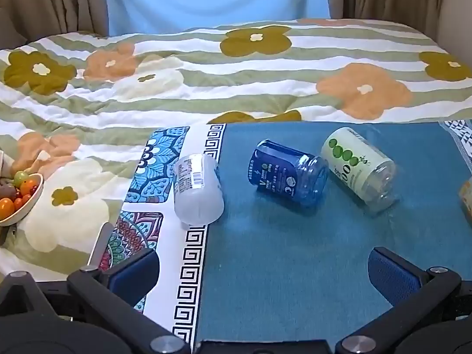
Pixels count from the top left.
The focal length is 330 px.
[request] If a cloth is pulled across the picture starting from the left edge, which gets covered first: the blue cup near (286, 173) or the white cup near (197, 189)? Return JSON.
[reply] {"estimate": "the white cup"}
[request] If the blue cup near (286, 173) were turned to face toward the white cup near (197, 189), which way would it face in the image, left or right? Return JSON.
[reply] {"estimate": "left"}
